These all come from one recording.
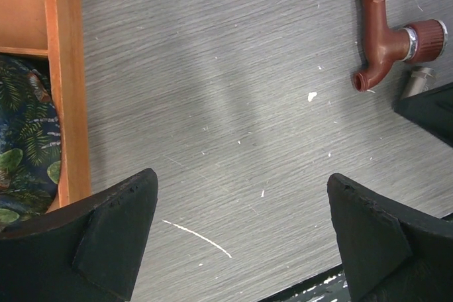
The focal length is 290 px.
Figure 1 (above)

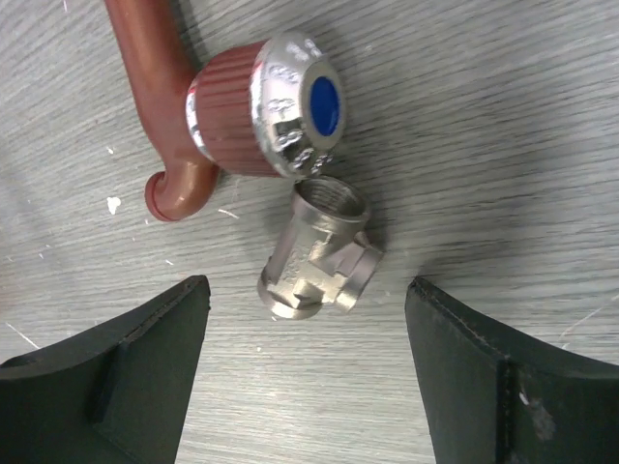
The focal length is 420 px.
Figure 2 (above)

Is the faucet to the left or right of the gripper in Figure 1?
right

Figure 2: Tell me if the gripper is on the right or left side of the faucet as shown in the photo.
right

